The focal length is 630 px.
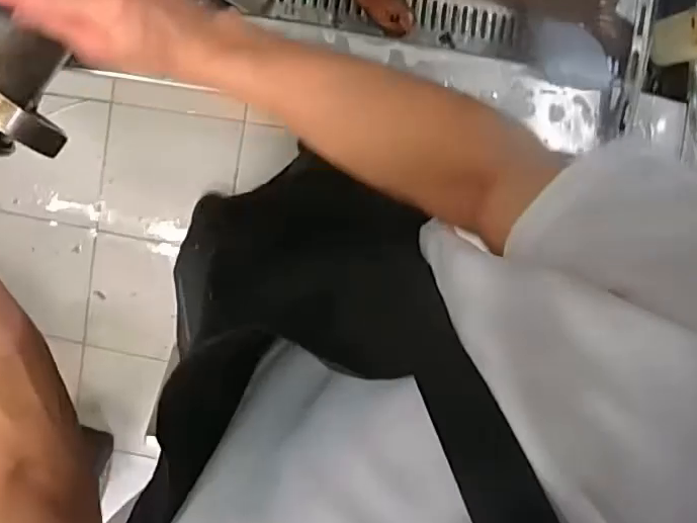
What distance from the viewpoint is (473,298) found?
10.48 inches

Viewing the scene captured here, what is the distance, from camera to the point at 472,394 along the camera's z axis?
0.224 m

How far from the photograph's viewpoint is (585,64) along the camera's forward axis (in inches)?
23.34

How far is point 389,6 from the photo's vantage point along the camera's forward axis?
22.25 inches

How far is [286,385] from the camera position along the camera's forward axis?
1.102ft

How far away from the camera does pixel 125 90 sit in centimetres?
127.7

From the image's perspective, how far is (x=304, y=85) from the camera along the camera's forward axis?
15.50 inches

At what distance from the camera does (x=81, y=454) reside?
377mm
